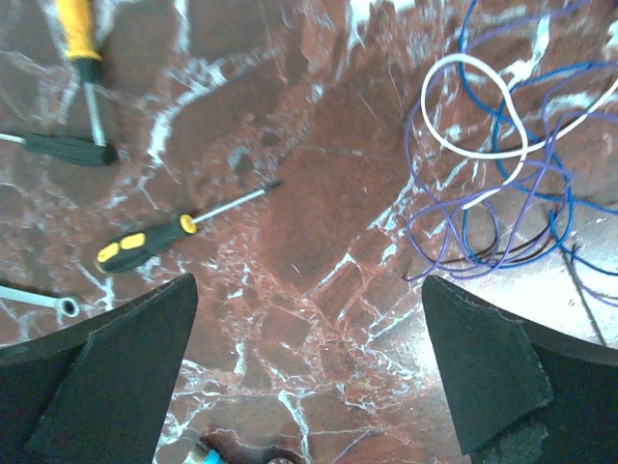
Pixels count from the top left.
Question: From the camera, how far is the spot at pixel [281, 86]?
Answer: 243 mm

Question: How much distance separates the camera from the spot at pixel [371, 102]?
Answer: 231 mm

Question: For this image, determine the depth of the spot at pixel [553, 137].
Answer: 210 mm

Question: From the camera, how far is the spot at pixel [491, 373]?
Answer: 94 mm

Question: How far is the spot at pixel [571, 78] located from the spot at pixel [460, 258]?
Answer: 116 mm

